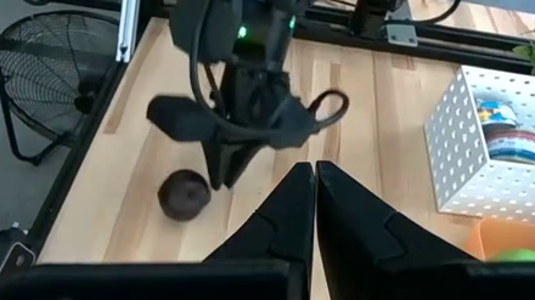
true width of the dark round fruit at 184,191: 5.4 cm.
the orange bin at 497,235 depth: 43.6 cm.
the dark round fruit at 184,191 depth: 42.5 cm.
